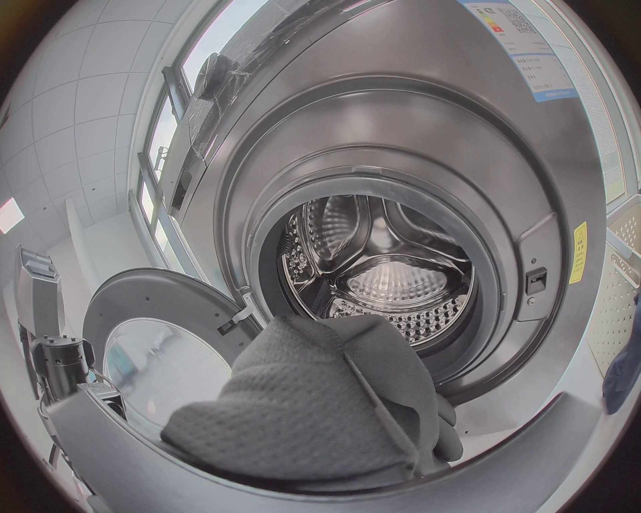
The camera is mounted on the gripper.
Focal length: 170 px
How far into the scene is pixel (441, 251), counting from the camera? Answer: 37.7cm.
How far into the scene is pixel (164, 227), counting from the camera? Answer: 198.2cm.
How far into the scene is pixel (291, 174), counting from the camera? Answer: 15.7cm.
How far into the scene is pixel (436, 140), counting from the camera? Answer: 9.3cm.
How far into the scene is pixel (386, 101), counting from the camera? Answer: 9.3cm.
How far into the scene is pixel (307, 199), counting from the camera? Answer: 15.5cm.
